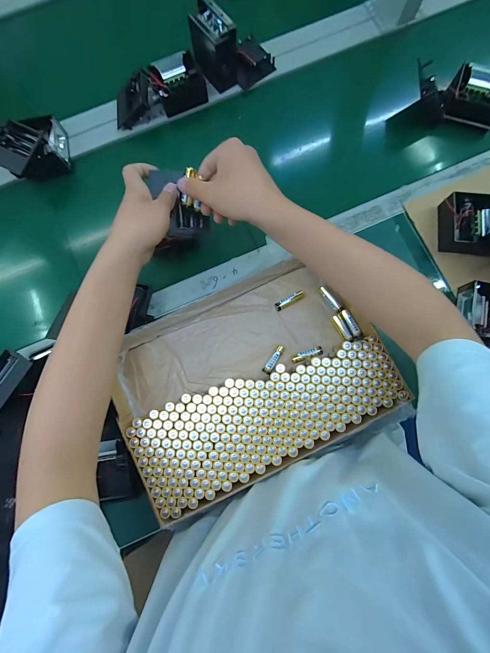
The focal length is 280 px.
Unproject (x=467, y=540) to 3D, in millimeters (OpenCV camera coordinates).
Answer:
(142, 137, 182)

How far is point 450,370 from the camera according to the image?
0.875 feet

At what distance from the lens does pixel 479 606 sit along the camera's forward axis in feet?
0.51

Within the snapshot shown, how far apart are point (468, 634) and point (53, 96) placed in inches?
49.29

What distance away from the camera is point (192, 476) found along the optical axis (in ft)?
1.26

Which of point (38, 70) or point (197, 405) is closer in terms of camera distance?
point (197, 405)

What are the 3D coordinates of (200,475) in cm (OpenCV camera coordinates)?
(-6.0, 20.1, 38.3)

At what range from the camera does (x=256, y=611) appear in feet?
0.65

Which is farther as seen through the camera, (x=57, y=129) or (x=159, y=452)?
(x=57, y=129)

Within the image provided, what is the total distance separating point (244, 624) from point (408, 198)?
59.0cm

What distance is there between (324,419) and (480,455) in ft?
0.62

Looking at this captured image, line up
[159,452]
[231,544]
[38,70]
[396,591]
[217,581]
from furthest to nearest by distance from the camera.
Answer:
[38,70]
[159,452]
[231,544]
[217,581]
[396,591]

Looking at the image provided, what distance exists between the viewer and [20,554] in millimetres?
241

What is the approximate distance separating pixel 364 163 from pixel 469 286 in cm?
44.1

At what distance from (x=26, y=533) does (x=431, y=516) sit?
33.2 cm

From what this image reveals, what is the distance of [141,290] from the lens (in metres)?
0.43

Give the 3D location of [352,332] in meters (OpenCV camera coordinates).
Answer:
(0.169, 0.009, 0.449)

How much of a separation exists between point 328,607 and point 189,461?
0.794 ft

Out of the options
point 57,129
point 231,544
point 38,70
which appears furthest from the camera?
point 38,70

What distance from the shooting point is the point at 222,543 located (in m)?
0.28

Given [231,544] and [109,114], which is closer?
[231,544]

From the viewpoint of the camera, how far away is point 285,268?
1.409 feet

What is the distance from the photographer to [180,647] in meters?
0.20
